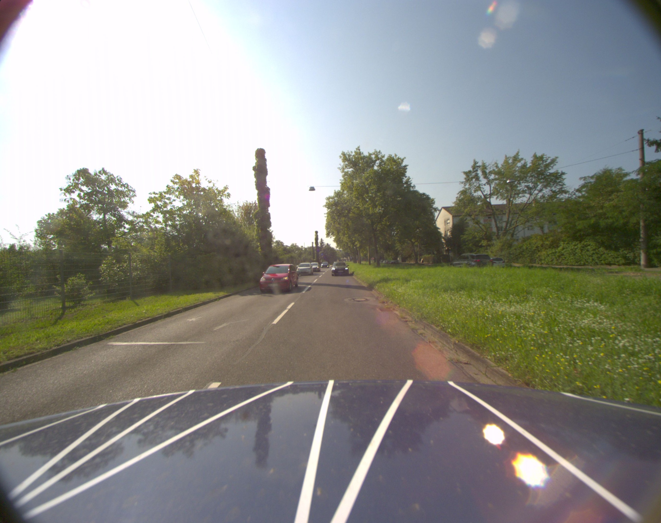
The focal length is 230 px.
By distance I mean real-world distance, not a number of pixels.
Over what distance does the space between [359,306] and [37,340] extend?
8.34m

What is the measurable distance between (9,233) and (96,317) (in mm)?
13098

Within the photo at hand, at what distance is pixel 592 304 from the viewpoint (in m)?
5.39

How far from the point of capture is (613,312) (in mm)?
4760

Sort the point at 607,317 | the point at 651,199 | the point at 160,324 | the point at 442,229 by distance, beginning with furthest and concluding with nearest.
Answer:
the point at 442,229
the point at 651,199
the point at 160,324
the point at 607,317

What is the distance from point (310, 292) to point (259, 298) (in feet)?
8.73

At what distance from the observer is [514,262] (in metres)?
33.3

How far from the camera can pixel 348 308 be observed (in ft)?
27.9

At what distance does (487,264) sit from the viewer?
1929 centimetres

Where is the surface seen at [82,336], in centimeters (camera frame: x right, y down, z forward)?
(-562, 164, 523)

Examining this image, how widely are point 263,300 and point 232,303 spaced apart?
1263mm

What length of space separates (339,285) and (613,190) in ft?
86.8

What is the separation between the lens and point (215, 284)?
14754 millimetres

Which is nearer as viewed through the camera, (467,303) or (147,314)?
(467,303)

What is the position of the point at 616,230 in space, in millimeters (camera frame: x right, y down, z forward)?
(25787, -3008, 21010)

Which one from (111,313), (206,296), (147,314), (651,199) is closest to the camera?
(147,314)

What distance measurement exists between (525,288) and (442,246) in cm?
6598

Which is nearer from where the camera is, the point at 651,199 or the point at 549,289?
the point at 549,289

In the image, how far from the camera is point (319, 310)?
7.88 meters

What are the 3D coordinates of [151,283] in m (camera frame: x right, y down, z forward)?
(-10.32, 1.12, 13.29)

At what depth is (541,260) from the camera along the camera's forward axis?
2883 cm

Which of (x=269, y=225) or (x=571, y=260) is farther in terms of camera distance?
(x=571, y=260)

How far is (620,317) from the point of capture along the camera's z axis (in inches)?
181
